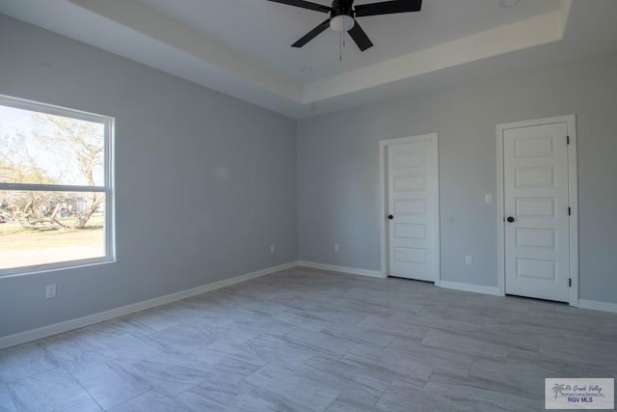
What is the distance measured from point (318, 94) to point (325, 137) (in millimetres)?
927

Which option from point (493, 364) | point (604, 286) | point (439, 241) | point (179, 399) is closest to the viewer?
point (179, 399)

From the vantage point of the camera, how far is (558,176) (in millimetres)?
3537

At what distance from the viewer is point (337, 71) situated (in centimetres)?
432

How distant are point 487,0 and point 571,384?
3.22 metres

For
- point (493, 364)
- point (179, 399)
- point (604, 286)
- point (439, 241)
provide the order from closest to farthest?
point (179, 399), point (493, 364), point (604, 286), point (439, 241)

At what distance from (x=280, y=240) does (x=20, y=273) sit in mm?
3462

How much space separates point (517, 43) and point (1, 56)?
4.90m

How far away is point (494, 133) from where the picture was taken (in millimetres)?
3893

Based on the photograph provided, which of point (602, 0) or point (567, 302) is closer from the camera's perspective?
point (602, 0)

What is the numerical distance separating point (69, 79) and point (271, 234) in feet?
11.1

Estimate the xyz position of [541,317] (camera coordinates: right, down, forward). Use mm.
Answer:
(2442, 1173, 3154)

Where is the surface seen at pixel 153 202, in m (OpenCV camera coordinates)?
(-1.88, -0.05, 3.64)

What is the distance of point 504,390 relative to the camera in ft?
6.48

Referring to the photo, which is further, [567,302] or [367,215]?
[367,215]

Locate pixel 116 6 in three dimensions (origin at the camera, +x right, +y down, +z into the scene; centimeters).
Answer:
(-172, -179, 269)

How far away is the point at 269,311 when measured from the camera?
346 centimetres

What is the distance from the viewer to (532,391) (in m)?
1.96

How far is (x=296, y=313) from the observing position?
339 cm

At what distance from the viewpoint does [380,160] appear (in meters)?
4.84

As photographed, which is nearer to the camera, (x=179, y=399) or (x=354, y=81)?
(x=179, y=399)

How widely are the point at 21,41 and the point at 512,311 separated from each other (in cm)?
555

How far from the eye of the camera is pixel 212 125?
171 inches
